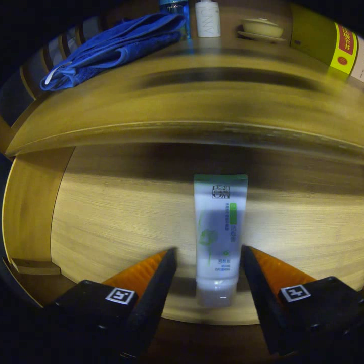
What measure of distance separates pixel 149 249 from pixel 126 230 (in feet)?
0.113

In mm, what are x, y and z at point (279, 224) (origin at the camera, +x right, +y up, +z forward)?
(90, -47, 130)

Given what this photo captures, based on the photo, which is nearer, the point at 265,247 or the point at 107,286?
the point at 107,286

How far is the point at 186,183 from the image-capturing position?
0.165 metres

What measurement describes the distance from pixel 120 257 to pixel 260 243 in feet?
0.487

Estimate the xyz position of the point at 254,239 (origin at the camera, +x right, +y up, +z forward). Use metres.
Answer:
(0.065, -0.062, 0.132)

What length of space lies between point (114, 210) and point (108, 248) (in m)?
0.052

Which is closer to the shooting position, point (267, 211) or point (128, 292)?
point (128, 292)

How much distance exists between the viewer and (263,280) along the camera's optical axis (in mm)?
78

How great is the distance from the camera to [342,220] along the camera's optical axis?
0.360 ft

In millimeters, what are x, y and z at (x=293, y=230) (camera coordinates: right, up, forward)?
(106, -55, 124)

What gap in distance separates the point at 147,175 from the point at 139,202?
35mm

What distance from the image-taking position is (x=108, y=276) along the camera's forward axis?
5.81 inches

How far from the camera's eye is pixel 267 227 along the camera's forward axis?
0.132m

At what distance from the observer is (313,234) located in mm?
117

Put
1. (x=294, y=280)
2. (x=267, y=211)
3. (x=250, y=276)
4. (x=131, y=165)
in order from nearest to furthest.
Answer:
1. (x=294, y=280)
2. (x=250, y=276)
3. (x=267, y=211)
4. (x=131, y=165)

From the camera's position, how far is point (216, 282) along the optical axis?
116mm

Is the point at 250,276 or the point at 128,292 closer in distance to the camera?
the point at 128,292

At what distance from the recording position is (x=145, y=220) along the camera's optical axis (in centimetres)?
16.3

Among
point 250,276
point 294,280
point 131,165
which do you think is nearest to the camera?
point 294,280

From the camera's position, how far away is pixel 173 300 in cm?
12.7

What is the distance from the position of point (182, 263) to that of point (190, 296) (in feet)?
0.148

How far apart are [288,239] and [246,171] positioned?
91mm
